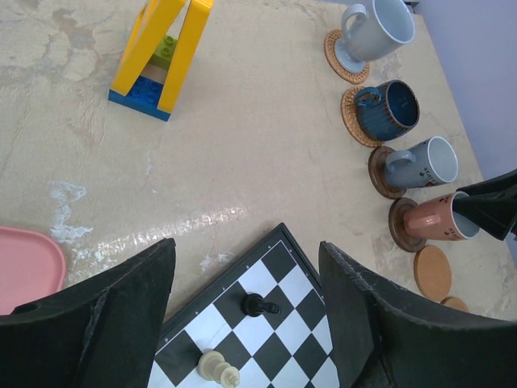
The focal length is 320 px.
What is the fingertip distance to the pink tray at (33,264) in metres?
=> 0.225
